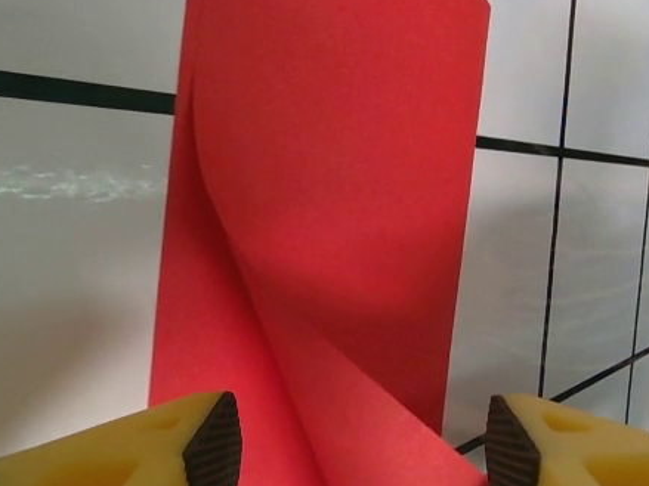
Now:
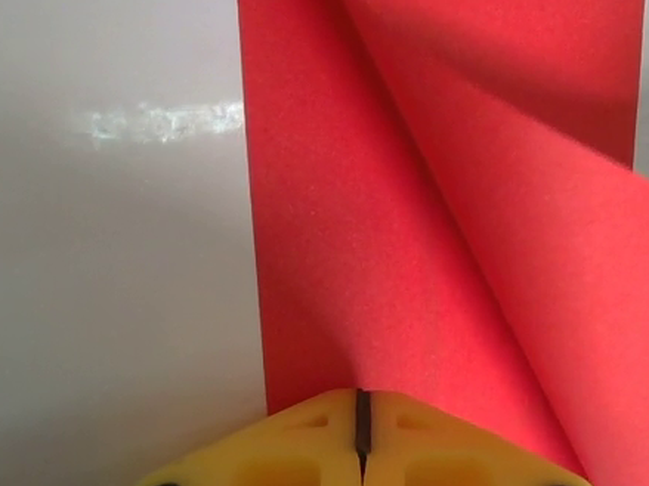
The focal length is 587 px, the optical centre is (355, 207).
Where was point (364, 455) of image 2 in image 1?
on the gripper
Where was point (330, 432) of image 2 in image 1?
on the gripper
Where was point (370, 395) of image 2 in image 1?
on the gripper
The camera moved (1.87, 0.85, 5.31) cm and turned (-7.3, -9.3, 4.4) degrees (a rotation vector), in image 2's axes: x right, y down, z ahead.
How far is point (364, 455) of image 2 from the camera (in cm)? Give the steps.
In image 1: it moves with the camera, so can't triangulate
Depth: about 7.0 cm
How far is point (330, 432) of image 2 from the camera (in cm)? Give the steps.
In image 1: it moves with the camera, so can't triangulate
Depth: about 7.7 cm
